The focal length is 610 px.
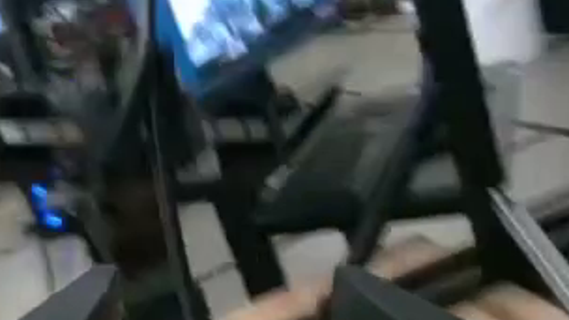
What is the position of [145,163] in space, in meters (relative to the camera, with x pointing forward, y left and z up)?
(0.368, 0.087, -0.002)

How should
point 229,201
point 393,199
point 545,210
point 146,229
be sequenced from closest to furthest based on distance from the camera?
point 146,229 → point 393,199 → point 545,210 → point 229,201

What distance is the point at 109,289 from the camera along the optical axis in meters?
0.092

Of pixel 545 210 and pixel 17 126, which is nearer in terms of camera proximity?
pixel 17 126

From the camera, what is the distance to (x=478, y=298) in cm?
68.1

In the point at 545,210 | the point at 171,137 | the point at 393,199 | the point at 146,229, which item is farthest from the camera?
the point at 545,210

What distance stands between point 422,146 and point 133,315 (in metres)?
0.330

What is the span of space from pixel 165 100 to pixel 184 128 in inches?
0.99

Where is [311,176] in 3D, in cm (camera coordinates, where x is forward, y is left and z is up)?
(90.2, -3.5, -2.5)

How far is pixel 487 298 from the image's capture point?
0.678 m

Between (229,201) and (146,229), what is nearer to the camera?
(146,229)

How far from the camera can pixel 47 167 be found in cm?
37.0

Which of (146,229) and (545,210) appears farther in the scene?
(545,210)

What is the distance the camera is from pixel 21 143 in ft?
1.155

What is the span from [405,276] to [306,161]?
0.300 m

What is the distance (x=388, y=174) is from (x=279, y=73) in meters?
0.561

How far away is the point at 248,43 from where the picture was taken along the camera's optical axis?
3.565 ft

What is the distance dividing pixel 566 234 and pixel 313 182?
0.314 metres

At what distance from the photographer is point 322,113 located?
119.4 cm

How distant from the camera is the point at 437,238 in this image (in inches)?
32.08

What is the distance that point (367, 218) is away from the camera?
0.650 meters

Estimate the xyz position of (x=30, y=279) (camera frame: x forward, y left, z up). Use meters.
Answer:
(3.445, 1.530, -0.725)

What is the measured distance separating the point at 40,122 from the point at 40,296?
3.157m
